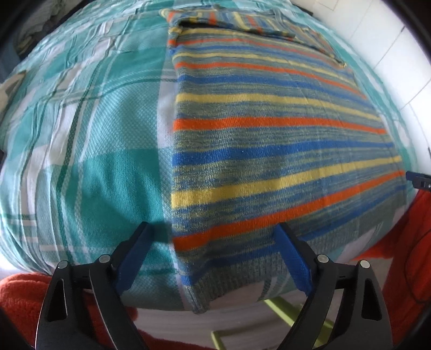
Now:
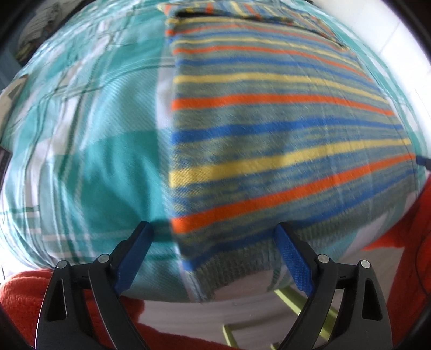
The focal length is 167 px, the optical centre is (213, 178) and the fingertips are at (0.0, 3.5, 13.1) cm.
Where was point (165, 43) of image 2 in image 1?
[167, 54]
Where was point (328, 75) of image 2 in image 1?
[325, 96]
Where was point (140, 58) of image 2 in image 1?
[141, 68]
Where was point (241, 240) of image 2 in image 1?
[235, 257]
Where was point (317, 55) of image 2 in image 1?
[315, 74]
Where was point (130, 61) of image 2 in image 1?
[131, 71]
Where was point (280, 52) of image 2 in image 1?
[279, 70]
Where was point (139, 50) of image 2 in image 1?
[140, 59]
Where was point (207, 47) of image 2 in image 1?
[209, 62]
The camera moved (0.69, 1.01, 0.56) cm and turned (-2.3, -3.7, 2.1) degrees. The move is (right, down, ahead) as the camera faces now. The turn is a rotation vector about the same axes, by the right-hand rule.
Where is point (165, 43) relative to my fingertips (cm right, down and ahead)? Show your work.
Same point in image 1: (167, 54)
Lens distortion: too large to triangulate
Depth by eye ~ 14.9 cm
Right of the camera ~ -5.9 cm
Down from the camera ~ -16.7 cm
Offset = (right, down, depth) - fingertips = (-5.9, -16.7, 14.9) - (0.0, 3.5, 13.1) = (-5.9, -20.2, 1.8) cm
Between the fingers? no
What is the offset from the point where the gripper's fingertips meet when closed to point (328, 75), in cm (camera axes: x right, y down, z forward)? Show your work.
Same point in image 1: (325, 96)
Lens distortion: too large to triangulate
Depth by eye ~ 13.8 cm
Right of the camera ~ 14.2 cm
Down from the camera ~ -12.7 cm
Offset = (right, down, depth) - fingertips = (14.2, -12.7, 13.8) - (0.0, 3.5, 13.1) = (14.2, -16.2, 0.7) cm
Between the fingers? no
